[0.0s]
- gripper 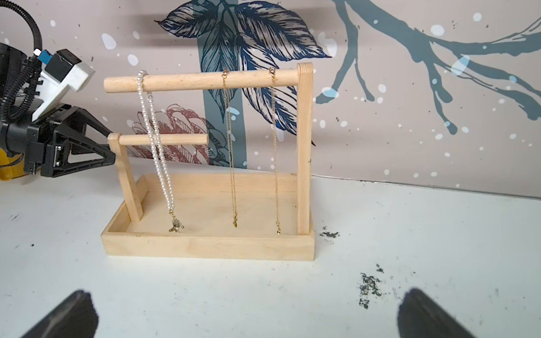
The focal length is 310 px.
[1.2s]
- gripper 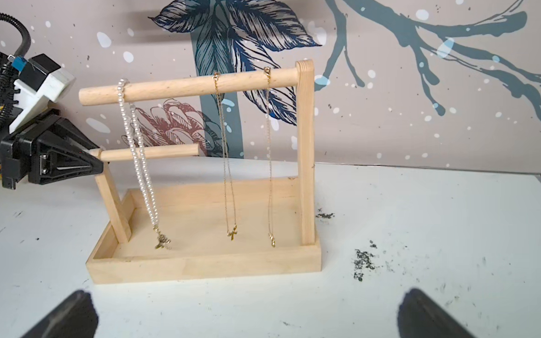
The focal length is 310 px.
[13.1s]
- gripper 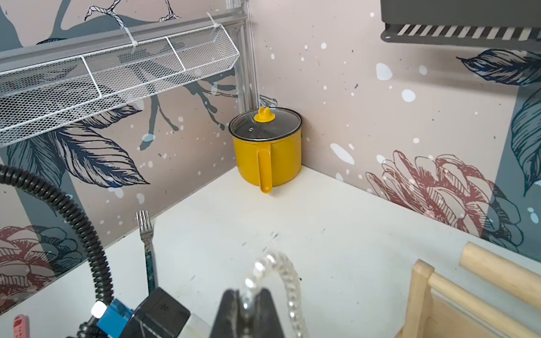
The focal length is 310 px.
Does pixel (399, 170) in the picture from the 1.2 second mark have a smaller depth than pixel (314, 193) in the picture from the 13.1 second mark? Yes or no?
yes
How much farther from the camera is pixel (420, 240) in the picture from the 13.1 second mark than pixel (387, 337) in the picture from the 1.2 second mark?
22.0 cm
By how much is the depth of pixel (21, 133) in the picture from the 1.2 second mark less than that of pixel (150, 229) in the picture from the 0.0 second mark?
14.6 cm
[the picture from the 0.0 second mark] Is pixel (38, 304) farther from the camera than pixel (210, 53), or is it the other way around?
pixel (210, 53)
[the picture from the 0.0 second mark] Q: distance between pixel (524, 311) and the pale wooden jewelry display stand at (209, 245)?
~37.5 cm
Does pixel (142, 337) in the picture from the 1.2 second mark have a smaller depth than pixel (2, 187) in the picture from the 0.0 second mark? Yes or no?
yes
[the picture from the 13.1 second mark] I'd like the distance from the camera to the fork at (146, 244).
~59.7 cm
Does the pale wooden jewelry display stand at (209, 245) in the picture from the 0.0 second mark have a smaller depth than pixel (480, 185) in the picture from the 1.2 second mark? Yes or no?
yes
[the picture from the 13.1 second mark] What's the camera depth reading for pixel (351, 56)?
~61.9 cm
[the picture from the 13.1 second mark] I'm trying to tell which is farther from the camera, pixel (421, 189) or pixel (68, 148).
pixel (421, 189)
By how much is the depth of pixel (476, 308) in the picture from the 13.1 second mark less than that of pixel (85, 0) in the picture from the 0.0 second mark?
24.8 cm
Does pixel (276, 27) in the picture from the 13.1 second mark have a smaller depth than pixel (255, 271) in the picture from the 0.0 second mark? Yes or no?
no
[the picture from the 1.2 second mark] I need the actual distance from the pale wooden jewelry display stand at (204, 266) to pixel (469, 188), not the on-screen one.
~43.4 cm
